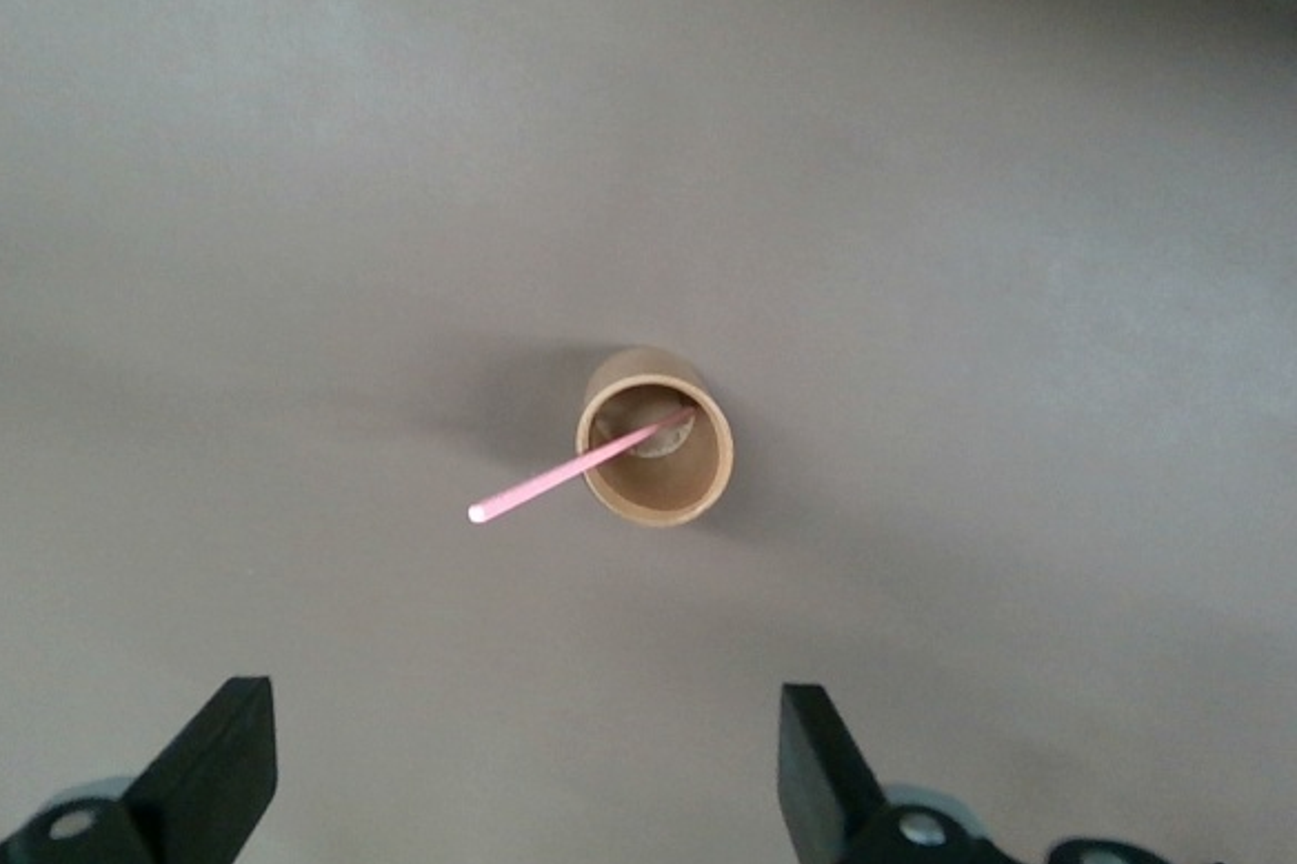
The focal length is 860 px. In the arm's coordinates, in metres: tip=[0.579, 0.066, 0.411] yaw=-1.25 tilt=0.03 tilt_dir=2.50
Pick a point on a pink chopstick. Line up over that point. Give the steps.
Pink chopstick: at (538, 485)
Spot straight below the gripper: (579, 430)
Offset right in the image: about -0.020 m
Offset up in the image: about -0.021 m
Image right, in the arm's axes = (cos(yaw), sin(yaw)) = (cos(-1.25), sin(-1.25)) = (0.315, -0.949)
Image up, in the arm's axes = (-sin(yaw), cos(yaw)) = (0.949, 0.315)
Move = offset right * image right + offset up * image up = -0.020 * (0.315, -0.949) + (-0.021) * (0.949, 0.315) = (-0.026, 0.012) m
Goal = tip + move = (0.579, 0.066) + (-0.026, 0.012) = (0.553, 0.078) m
Length of the move = sqrt((-0.026)^2 + 0.012^2) = 0.029 m
Lined up before moving (within 0.02 m)? 0.029 >= 0.02, so no
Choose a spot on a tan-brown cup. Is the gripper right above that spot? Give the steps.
Tan-brown cup: at (667, 487)
Spot straight below the gripper: (579, 430)
Offset right in the image: about 0.049 m
Offset up in the image: about -0.044 m
Image right, in the arm's axes = (cos(yaw), sin(yaw)) = (cos(-1.25), sin(-1.25)) = (0.315, -0.949)
Image up, in the arm's axes = (-sin(yaw), cos(yaw)) = (0.949, 0.315)
Move = offset right * image right + offset up * image up = 0.049 * (0.315, -0.949) + (-0.044) * (0.949, 0.315) = (-0.026, -0.060) m
Goal = tip + move = (0.579, 0.066) + (-0.026, -0.060) = (0.553, 0.006) m
Length of the move = sqrt((-0.026)^2 + (-0.060)^2) = 0.065 m
Lined up (within 0.02 m)? 0.065 >= 0.02, so no
